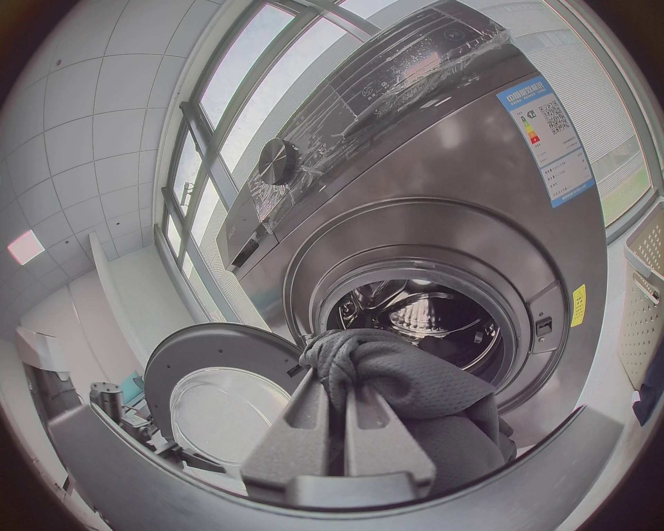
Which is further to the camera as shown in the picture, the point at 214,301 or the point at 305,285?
the point at 214,301

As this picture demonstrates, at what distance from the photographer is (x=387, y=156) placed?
0.494 feet

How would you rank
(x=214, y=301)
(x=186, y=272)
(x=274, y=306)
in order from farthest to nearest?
1. (x=186, y=272)
2. (x=214, y=301)
3. (x=274, y=306)

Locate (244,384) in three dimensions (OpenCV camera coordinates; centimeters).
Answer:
(-16.5, 22.6, 28.0)

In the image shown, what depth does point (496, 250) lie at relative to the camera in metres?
0.138

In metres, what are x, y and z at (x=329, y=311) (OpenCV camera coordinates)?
(-0.005, 0.074, 0.282)

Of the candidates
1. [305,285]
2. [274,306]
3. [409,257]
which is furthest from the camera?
[274,306]

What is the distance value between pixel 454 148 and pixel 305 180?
158mm

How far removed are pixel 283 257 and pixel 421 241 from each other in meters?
0.200

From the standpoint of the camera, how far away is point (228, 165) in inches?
54.02

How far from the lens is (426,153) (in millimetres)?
133

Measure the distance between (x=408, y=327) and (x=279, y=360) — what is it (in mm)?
438

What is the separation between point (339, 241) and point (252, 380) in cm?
30.9

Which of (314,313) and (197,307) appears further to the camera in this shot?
(197,307)

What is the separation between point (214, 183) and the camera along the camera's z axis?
1310 millimetres

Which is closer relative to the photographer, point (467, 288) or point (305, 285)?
point (467, 288)

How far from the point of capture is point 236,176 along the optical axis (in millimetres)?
1364

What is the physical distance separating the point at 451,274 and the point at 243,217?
31.7 cm

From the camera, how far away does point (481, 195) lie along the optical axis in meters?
0.125

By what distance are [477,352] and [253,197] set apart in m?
0.516

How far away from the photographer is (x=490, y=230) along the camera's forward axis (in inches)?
5.27

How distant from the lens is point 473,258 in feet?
0.510

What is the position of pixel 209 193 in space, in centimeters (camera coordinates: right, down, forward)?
(-130.8, -76.5, 160.9)
